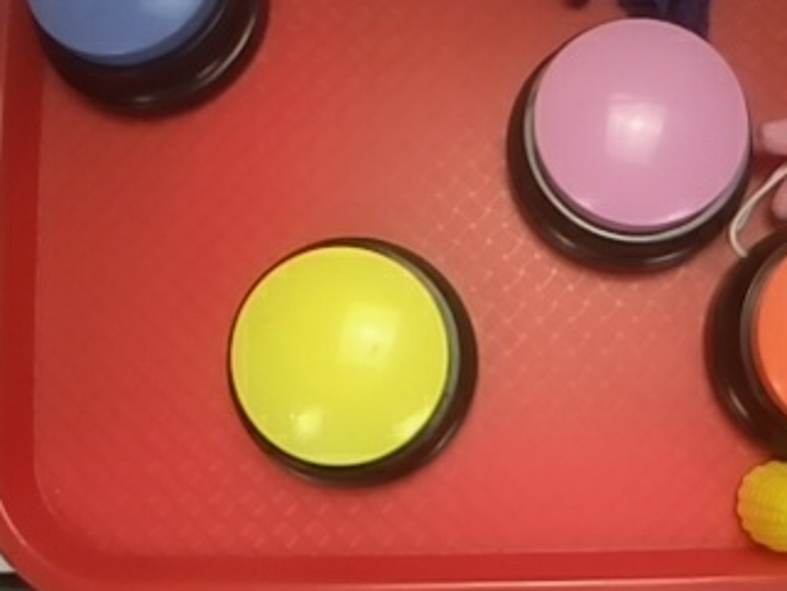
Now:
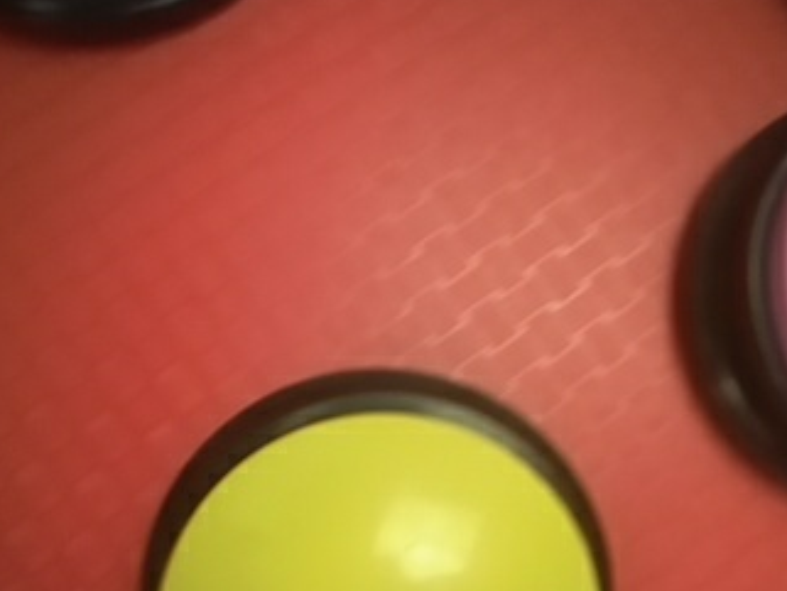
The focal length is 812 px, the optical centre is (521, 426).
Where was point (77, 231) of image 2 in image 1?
[186, 210]
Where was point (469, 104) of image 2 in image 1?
[374, 96]
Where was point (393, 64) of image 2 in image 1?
[330, 85]
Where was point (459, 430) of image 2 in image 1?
[381, 257]
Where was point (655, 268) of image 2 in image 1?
[495, 162]
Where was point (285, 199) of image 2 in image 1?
[287, 170]
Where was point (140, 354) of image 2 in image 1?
[229, 265]
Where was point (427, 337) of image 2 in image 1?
[374, 226]
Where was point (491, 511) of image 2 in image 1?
[403, 293]
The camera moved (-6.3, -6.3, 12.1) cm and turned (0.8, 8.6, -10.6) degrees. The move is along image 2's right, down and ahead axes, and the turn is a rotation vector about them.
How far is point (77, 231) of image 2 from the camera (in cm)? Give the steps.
Same point in image 1: (186, 210)
Lens distortion: too large to triangulate
Depth by eye ≈ 14.9 cm
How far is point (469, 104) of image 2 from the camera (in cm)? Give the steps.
Same point in image 1: (374, 96)
Lens distortion: small
Without the rotation = (374, 96) rotated by (-0.8, -8.6, 10.6) degrees = (311, 65)
Shift in x = 311 - 469 = -158 px
Pixels from centre = 311 - 521 = -210 px
Depth = (focal length · move right - pixels from centre · move ahead) / shift = (812 · (-6.3) - (-210) · 12.1) / (-158) = (-5115.6 - (-2541)) / (-158) = -2574.6 / (-158) = 16.3 cm
